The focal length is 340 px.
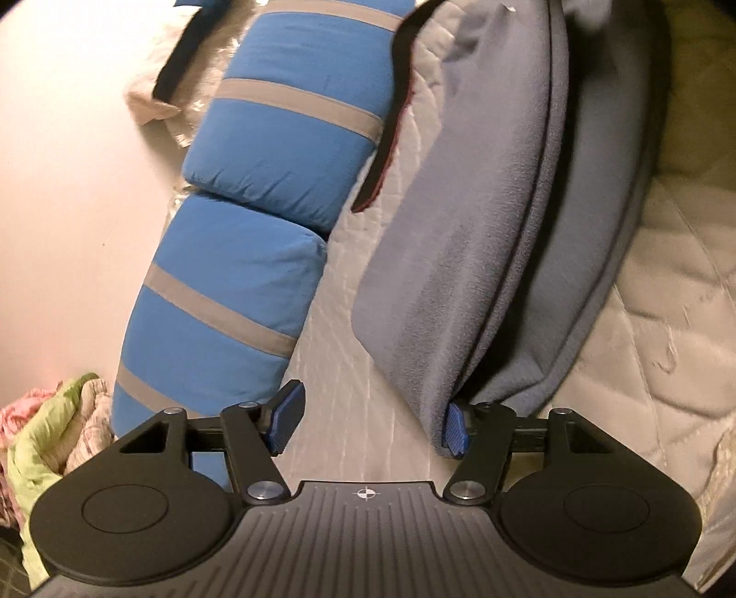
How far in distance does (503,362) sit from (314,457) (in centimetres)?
29.9

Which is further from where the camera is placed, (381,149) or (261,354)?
(261,354)

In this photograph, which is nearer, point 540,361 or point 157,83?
point 540,361

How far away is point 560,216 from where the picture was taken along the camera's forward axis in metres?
0.132

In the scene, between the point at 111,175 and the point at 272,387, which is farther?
the point at 111,175

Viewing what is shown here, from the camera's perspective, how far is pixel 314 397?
437mm

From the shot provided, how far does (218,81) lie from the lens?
1.841 feet

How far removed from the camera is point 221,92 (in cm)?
49.6

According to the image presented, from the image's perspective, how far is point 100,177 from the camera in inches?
26.82

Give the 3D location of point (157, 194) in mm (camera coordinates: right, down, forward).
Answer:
(-549, -307, 752)

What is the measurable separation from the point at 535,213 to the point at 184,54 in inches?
29.96

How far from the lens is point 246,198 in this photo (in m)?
0.539

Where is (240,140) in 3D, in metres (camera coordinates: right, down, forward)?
(-0.209, -0.285, 0.501)

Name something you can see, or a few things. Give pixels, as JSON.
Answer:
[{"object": "grey fleece garment", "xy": [482, 238]}, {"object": "cream quilted bedspread", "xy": [667, 284]}, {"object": "pale wall", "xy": [69, 184]}]

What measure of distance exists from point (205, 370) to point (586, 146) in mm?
594

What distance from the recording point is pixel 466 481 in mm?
62

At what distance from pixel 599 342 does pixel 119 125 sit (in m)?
1.068

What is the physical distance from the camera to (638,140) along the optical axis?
10.3cm
